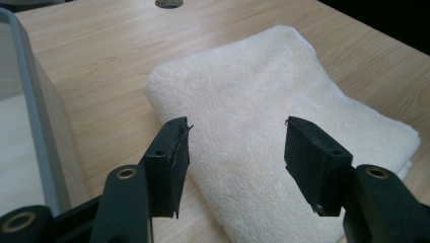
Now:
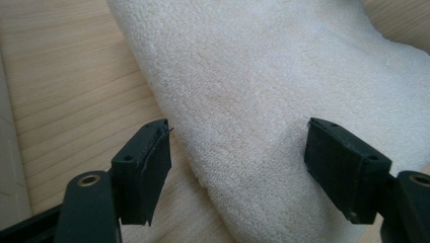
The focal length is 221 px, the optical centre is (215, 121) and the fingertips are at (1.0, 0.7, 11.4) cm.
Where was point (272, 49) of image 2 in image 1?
[261, 121]
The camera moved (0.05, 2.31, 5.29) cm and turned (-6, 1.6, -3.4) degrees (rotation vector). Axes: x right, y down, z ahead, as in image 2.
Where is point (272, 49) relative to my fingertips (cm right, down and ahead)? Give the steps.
Match in image 1: (261, 121)
Lens distortion: small
With the camera's turn undone = (261, 121) rotated by (6, -1.6, 3.4) degrees = (255, 100)
Shift in y = 100 - 49 = 51 px
Pixels from centre = 100 - 121 = -21 px
Depth = (focal length * move down - pixels from centre * move ahead) / shift = (221 * 2.31 - (-21) * 5.29) / 51 = (510.51 - (-111.09)) / 51 = 621.6 / 51 = 12.2 cm
Right of the camera = (x - centre x) * depth / focal length = (272 - 215) * 12.2 / 221 = 3.1 cm
Down from the camera = (y - centre y) * depth / focal length = (49 - 121) * 12.2 / 221 = -4.0 cm
Offset = (right, down, depth) - fingertips = (3.1, -4.0, 12.2) - (1.0, 0.7, 11.4) = (2.1, -4.7, 0.8) cm
Between the fingers? no
